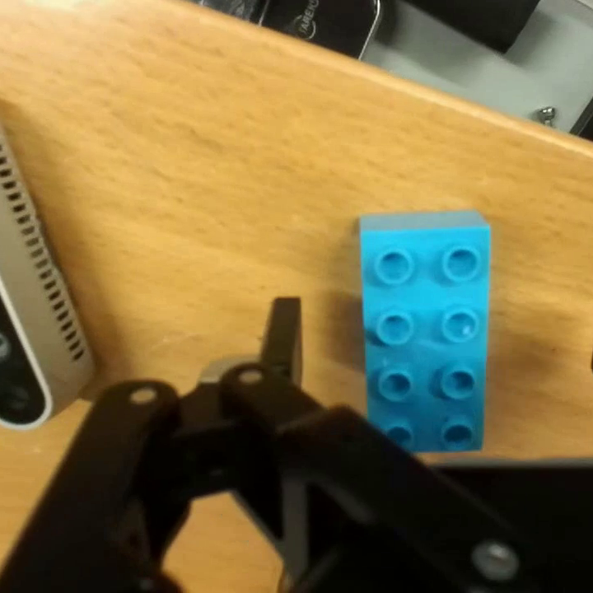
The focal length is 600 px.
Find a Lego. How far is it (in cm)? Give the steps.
Location: (423, 248)
Edge pixels: (424, 213), (431, 451)
Apparent span = sqrt((431 - 424)**2 + (451 - 213)**2) = 238 px
Actual span ~ 6.9 cm
Distance = focal length * actual span / apparent span = 600 * 6.9 / 238 = 17.4 cm
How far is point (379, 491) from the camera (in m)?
0.080
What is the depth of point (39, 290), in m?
0.170
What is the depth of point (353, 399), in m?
0.204
